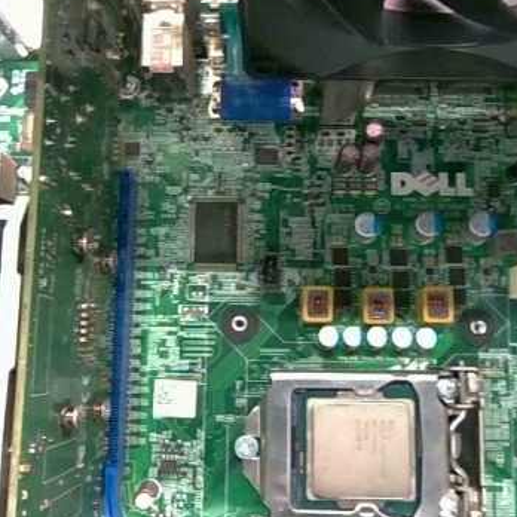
**Question:** Which half of the photo would you search to find the cpu @ <367, 452>, right or left?
A) right
B) left
**Answer:** A) right

**Question:** Looking at a transparency of this image from its reverse side, is the cpu @ <367, 452> to the left or right?
A) left
B) right
**Answer:** A) left

